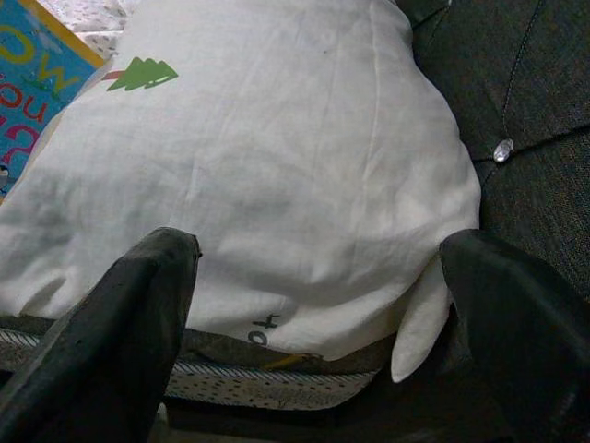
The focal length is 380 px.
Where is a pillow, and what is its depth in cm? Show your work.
Position in the image: (277, 156)
Opposite edges: (44, 132), (479, 206)
Apparent size = sqrt((479 - 44)^2 + (206 - 132)^2) = 441 px
Actual size ≈ 30.3 cm
Distance from the camera = focal length * actual size / apparent size = 380 * 30.3 / 441 = 26.1 cm
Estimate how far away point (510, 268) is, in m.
0.07
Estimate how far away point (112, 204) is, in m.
0.24
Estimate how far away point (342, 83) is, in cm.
27.4
